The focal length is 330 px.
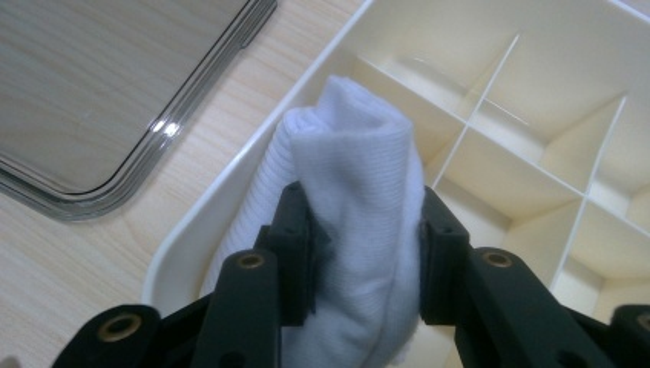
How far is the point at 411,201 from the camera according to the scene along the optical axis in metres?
0.085

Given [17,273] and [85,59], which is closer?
[17,273]

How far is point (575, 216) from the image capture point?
13.5 centimetres

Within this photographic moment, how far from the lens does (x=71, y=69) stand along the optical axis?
186 millimetres

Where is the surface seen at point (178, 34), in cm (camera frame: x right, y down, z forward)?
(-8.8, -9.0, 19.9)

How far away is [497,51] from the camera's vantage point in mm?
175

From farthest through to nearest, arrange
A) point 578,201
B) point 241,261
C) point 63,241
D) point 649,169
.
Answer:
point 649,169, point 63,241, point 578,201, point 241,261

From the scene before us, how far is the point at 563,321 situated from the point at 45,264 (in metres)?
0.200

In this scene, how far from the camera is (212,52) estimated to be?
0.198 m

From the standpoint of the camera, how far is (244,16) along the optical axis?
0.208m

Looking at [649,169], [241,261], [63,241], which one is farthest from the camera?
[649,169]

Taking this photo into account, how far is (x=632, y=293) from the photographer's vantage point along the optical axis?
161mm

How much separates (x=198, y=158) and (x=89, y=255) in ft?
0.226

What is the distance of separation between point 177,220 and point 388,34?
0.490ft

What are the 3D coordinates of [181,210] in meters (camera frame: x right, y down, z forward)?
(-0.073, 0.014, 0.170)

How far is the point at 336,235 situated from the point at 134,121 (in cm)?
15.3

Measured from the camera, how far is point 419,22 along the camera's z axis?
0.185 meters

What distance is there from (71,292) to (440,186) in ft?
0.628

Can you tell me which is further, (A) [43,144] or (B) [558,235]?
(A) [43,144]

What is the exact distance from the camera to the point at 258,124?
18.7cm

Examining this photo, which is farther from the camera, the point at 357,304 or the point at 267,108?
the point at 267,108

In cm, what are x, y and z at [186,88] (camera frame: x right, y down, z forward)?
(-7.9, -5.5, 19.0)
